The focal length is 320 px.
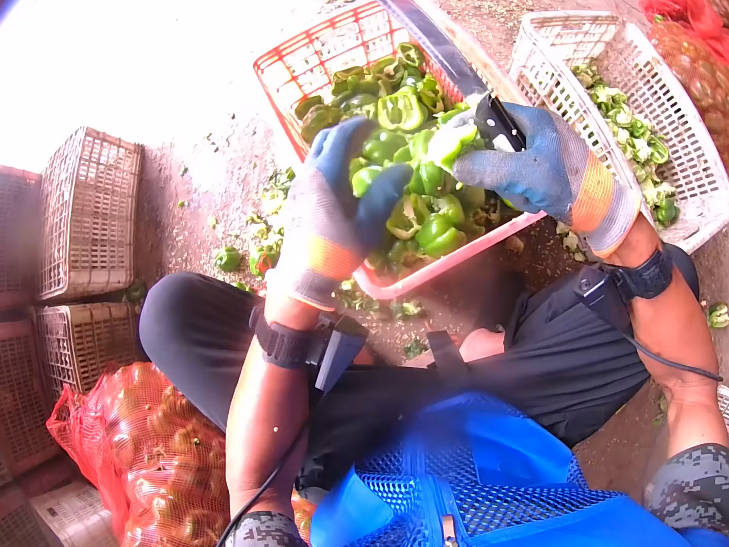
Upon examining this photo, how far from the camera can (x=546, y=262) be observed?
633mm

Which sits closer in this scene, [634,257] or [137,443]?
[634,257]

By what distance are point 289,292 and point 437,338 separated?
0.267 meters

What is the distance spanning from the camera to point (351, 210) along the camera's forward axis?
236mm

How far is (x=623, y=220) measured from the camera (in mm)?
164

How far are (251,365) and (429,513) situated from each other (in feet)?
0.698

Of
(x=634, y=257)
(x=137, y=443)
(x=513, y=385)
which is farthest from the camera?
(x=137, y=443)

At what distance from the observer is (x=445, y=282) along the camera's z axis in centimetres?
67.2

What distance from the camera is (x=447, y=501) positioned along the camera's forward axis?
0.224m

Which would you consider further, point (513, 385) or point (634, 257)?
point (513, 385)

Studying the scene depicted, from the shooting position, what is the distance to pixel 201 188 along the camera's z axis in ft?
2.547

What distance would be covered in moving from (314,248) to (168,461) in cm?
62.1

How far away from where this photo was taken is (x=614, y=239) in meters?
0.177

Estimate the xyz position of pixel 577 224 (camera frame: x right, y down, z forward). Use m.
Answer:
(0.151, -0.040, 0.187)

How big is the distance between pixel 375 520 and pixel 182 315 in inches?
11.22

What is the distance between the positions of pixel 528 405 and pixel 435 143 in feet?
1.009

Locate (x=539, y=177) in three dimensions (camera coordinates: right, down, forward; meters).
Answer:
(0.114, -0.067, 0.179)

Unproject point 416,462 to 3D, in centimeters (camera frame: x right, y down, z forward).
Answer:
(5.6, 21.5, 31.0)

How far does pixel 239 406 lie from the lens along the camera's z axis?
0.268 meters

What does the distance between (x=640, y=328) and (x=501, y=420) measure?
19.9 cm

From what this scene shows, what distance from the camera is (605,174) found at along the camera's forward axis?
0.167 m

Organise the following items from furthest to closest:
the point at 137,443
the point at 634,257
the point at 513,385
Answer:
1. the point at 137,443
2. the point at 513,385
3. the point at 634,257
